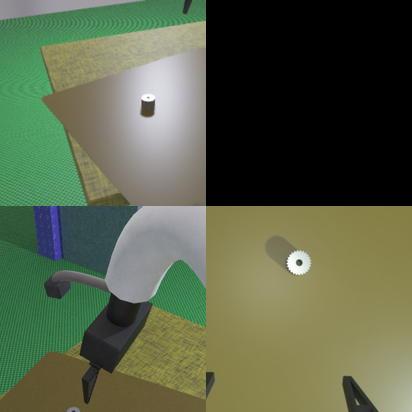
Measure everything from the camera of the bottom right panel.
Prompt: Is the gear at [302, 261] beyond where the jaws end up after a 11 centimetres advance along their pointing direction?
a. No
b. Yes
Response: b. Yes

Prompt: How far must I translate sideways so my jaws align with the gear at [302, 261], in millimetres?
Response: right: 15 millimetres

